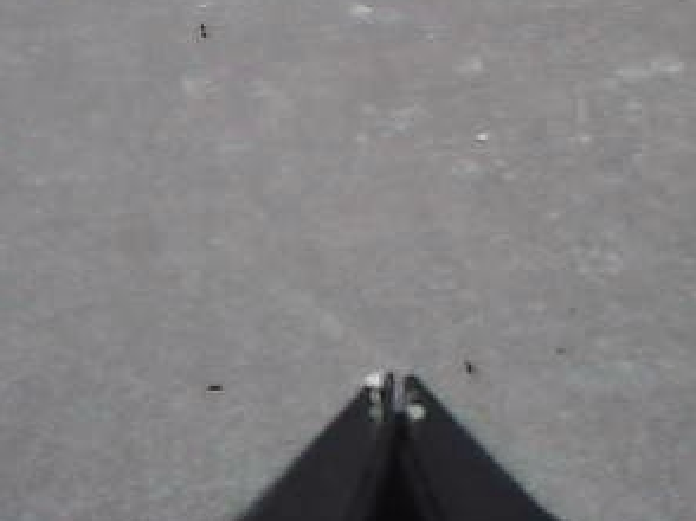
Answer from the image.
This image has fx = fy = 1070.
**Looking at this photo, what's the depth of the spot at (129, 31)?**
Approximately 50.7cm.

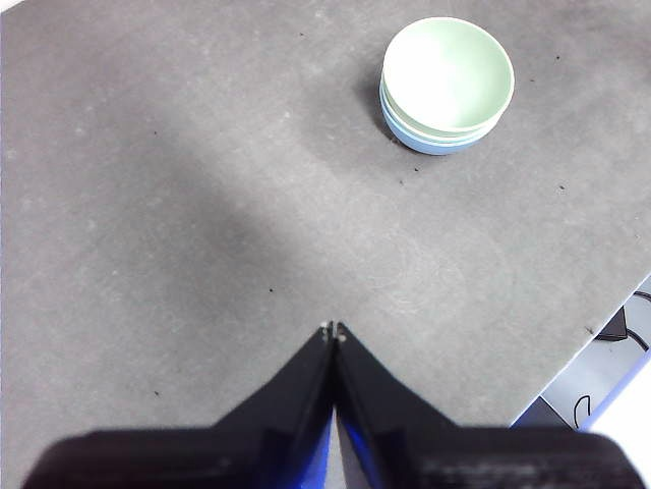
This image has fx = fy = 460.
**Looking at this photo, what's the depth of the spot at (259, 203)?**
Approximately 52.3cm.

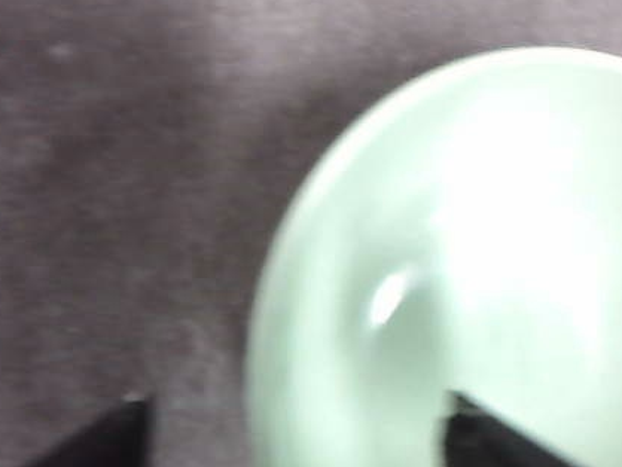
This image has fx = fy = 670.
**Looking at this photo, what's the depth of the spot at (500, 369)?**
Approximately 18.4cm.

